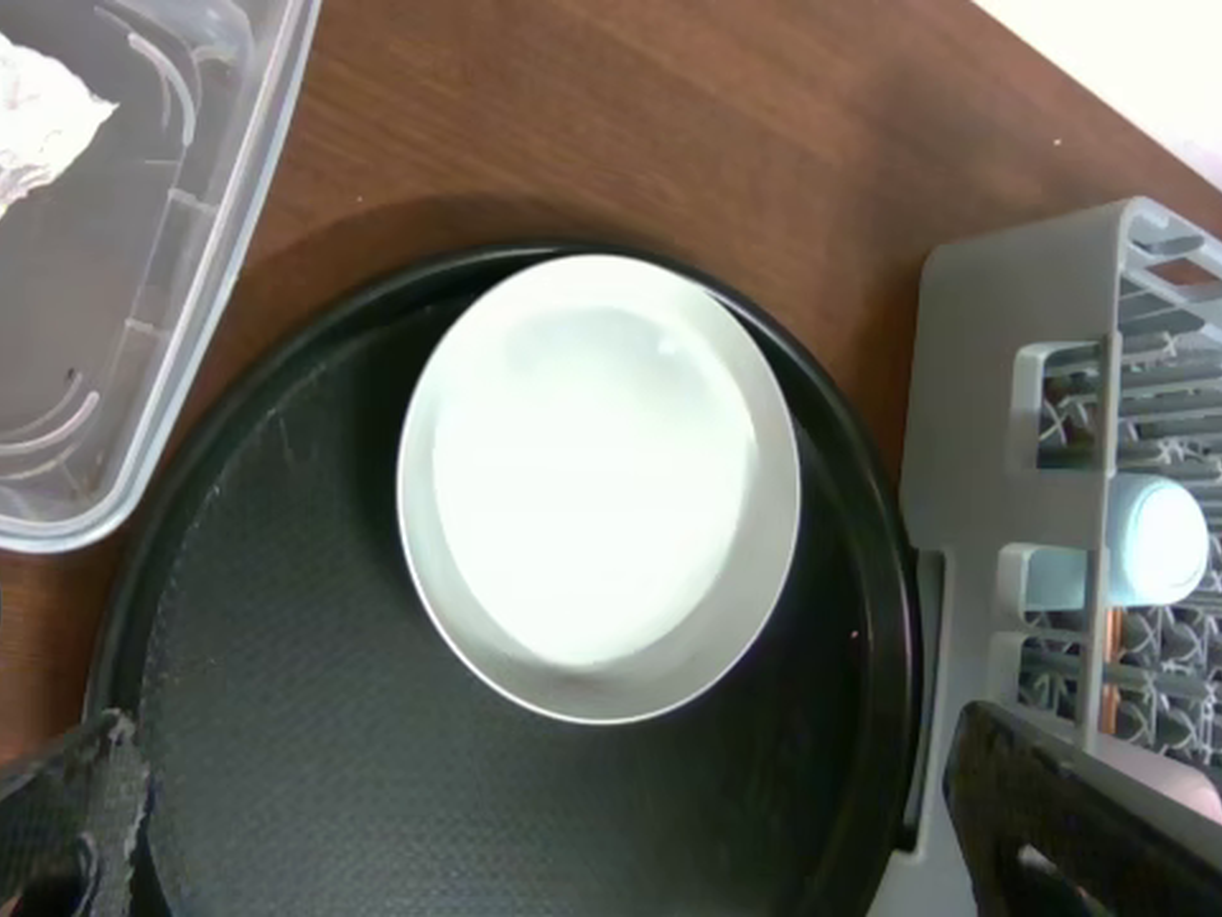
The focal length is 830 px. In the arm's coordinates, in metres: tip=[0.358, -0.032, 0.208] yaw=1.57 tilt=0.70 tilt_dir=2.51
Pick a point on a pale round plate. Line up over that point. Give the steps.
Pale round plate: pixel (599, 472)
Going straight down, the gripper lands at: (275, 604)
Offset right in the image ≈ 0.130 m
Offset up in the image ≈ 0.052 m
Image right, in the arm's axes = (cos(yaw), sin(yaw)) = (cos(1.57), sin(1.57)) = (0.001, 1.000)
Image up, in the arm's axes = (-sin(yaw), cos(yaw)) = (-1.000, 0.001)
Move = offset right × image right + offset up × image up = 0.130 × (0.001, 1.000) + 0.052 × (-1.000, 0.001) = (-0.052, 0.130) m
New position = tip + move = (0.358, -0.032) + (-0.052, 0.130) = (0.306, 0.098) m
Length of the move = √((-0.052)² + 0.130²) = 0.140 m
Lined up before moving (within 0.02 m)? 0.140 ≥ 0.02, so no
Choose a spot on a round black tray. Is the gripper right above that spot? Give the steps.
Round black tray: pixel (367, 793)
Going straight down, the gripper lands at: (275, 604)
Offset right in the image ≈ 0.035 m
Offset up in the image ≈ -0.069 m
Image right, in the arm's axes = (cos(yaw), sin(yaw)) = (cos(1.57), sin(1.57)) = (0.001, 1.000)
Image up, in the arm's axes = (-sin(yaw), cos(yaw)) = (-1.000, 0.001)
Move = offset right × image right + offset up × image up = 0.035 × (0.001, 1.000) + (-0.069) × (-1.000, 0.001) = (0.069, 0.035) m
New position = tip + move = (0.358, -0.032) + (0.069, 0.035) = (0.427, 0.003) m
Length of the move = √(0.069² + 0.035²) = 0.077 m
Lined up (within 0.02 m)? 0.077 ≥ 0.02, so no
